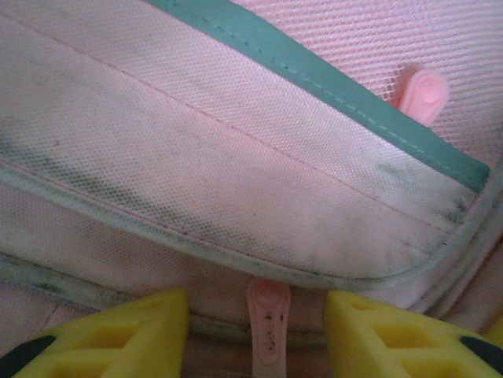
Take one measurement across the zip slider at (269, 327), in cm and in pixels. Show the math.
Actual size ≈ 1.0 cm
Opposite edges: (251, 327), (286, 327)
Apparent size = 286 − 251 = 35 px
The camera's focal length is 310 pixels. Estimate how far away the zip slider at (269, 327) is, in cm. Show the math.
Distance = focal length × actual size ÷ apparent size = 310 × 1.0 ÷ 35 = 8.9 cm
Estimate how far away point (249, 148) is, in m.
0.082
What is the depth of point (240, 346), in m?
0.100
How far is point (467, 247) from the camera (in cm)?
10.5
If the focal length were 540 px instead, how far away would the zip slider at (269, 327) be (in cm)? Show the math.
Distance = focal length × actual size ÷ apparent size = 540 × 1.0 ÷ 35 = 15.4 cm
